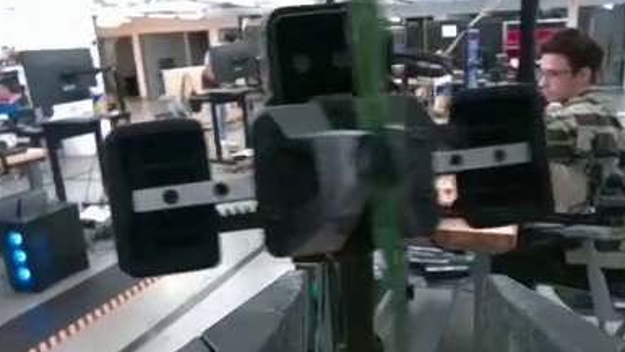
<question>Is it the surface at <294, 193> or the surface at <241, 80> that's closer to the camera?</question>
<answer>The surface at <294, 193></answer>
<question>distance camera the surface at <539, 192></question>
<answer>0.23 m</answer>
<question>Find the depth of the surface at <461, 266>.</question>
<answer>2.72 m</answer>
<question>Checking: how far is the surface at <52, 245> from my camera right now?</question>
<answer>3.43 m</answer>
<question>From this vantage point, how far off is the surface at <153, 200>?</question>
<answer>0.21 m</answer>
